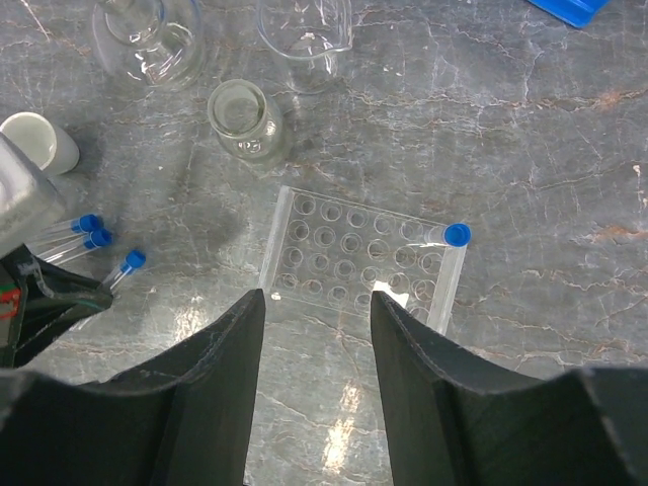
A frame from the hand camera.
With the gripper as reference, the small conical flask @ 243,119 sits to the left.
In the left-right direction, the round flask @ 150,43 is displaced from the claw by 11 cm left.
